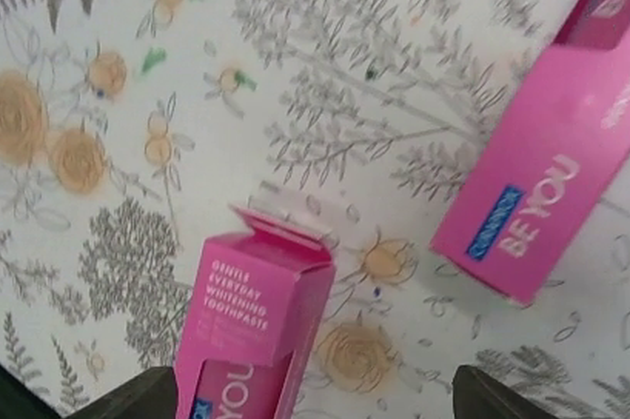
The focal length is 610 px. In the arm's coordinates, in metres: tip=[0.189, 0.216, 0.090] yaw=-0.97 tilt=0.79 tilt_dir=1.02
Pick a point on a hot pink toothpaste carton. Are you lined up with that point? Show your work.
Hot pink toothpaste carton: at (583, 110)
Spot straight below the gripper: (396, 322)
Gap right in the picture ≈ 0.059 m
Gap up in the picture ≈ 0.066 m
Picture right, in the arm's axes = (cos(yaw), sin(yaw)) = (cos(-0.97), sin(-0.97)) = (0.565, -0.825)
Picture up, in the arm's axes = (-sin(yaw), cos(yaw)) = (0.825, 0.565)
Move = gap right · picture right + gap up · picture up = 0.059 · (0.565, -0.825) + 0.066 · (0.825, 0.565) = (0.088, -0.011) m
New position = tip + move = (0.189, 0.216) + (0.088, -0.011) = (0.277, 0.205) m
Distance to move = √(0.088² + (-0.011)²) = 0.089 m
Lined up (within 0.02 m)? 0.089 ≥ 0.02, so no
